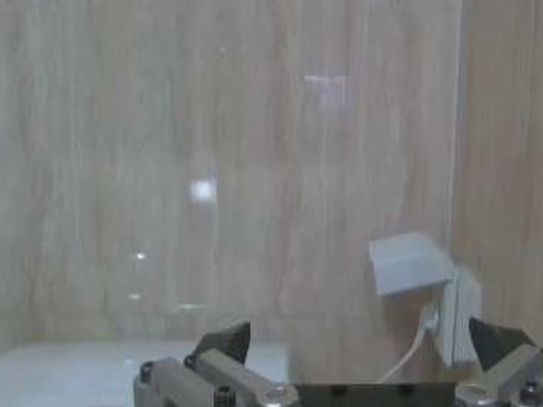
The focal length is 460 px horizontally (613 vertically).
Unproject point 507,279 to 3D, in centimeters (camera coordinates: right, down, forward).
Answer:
(29.3, 7.1, 53.0)

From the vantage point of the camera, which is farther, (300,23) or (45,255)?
(45,255)

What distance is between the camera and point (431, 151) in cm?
74.4

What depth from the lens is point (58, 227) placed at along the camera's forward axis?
2.651 feet

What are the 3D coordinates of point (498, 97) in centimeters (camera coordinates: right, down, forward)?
(30.3, -10.6, 56.9)

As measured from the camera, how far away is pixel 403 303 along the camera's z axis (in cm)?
77.6

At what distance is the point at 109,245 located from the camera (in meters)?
0.805

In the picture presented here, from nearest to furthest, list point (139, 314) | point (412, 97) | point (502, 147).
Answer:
point (502, 147), point (412, 97), point (139, 314)

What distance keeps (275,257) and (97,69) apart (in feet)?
1.177

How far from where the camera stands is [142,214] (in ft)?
2.611

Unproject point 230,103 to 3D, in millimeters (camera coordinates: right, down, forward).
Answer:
(-62, -123, 764)

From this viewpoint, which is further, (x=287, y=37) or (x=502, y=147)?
(x=287, y=37)

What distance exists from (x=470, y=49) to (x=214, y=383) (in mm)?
653

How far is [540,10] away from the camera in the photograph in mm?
464

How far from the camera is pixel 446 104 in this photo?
2.408ft

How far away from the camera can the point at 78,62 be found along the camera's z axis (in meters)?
0.775

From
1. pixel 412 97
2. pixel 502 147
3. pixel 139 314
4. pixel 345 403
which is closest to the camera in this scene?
pixel 345 403

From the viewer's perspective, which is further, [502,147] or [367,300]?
[367,300]

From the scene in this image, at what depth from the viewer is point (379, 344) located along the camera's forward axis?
0.784m

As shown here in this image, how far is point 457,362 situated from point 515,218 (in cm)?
19.5

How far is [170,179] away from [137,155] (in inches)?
2.36

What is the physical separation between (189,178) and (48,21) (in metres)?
0.276

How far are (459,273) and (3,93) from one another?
73.1 cm
